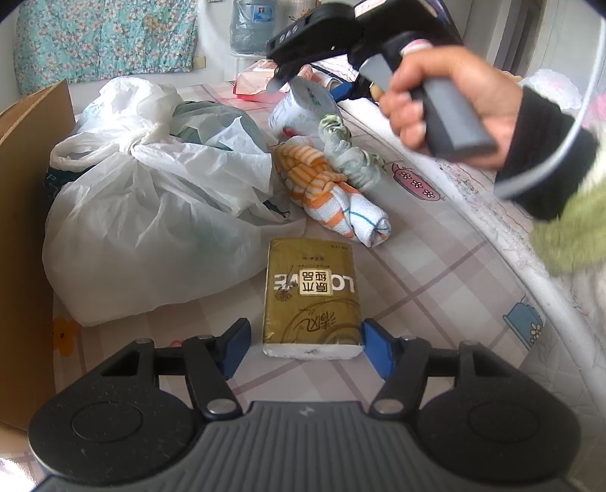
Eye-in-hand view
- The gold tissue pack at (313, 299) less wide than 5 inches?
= yes
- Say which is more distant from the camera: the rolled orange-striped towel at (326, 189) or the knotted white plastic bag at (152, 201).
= rolled orange-striped towel
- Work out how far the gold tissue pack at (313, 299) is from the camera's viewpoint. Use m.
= 0.152
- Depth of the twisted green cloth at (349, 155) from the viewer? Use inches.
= 9.1
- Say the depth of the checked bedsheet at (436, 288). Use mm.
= 204
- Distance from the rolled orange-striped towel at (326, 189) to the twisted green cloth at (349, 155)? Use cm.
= 5.0
